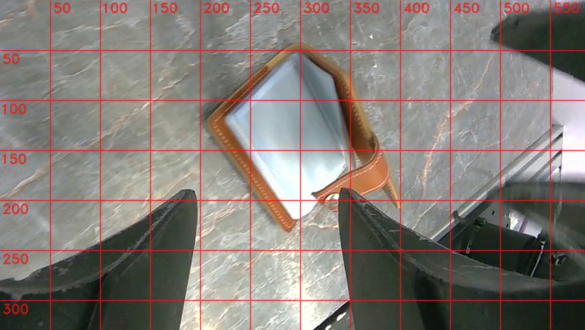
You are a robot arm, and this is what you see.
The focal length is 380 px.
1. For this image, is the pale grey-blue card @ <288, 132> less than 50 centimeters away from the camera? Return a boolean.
True
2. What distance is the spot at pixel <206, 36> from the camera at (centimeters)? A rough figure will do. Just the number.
22
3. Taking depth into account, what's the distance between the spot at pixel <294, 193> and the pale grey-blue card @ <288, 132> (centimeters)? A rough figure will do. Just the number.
4
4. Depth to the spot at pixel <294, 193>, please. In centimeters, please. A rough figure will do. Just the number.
27
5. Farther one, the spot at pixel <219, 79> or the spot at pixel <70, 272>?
spot at pixel <219, 79>
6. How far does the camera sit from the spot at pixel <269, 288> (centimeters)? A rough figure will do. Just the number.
28
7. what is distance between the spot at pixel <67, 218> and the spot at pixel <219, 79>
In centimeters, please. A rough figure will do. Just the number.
11
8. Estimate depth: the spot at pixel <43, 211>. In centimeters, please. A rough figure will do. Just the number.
18
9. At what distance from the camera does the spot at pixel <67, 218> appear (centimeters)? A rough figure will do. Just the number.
19
